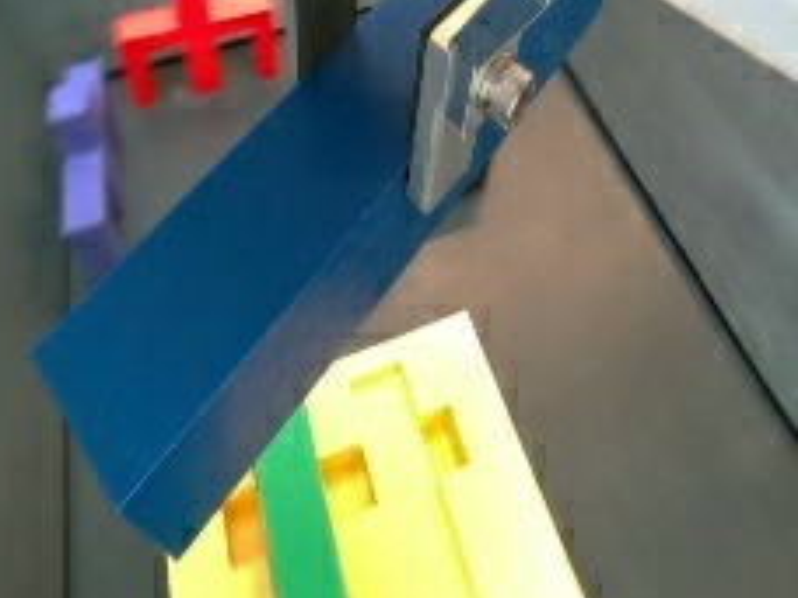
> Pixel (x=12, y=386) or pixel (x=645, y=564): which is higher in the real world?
Of pixel (x=12, y=386) and pixel (x=645, y=564), pixel (x=12, y=386) is higher.
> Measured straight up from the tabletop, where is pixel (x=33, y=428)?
Measured up from the tabletop, pixel (x=33, y=428) is at 25 mm.
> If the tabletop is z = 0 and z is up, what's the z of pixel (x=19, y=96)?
Measured up from the tabletop, pixel (x=19, y=96) is at 38 mm.
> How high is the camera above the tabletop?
The camera is 404 mm above the tabletop.
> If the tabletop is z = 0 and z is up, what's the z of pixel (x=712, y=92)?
Relative to the tabletop, the height of pixel (x=712, y=92) is 59 mm.
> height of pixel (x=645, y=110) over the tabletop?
Pixel (x=645, y=110) is 28 mm above the tabletop.
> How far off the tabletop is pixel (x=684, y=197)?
Pixel (x=684, y=197) is 22 mm above the tabletop.
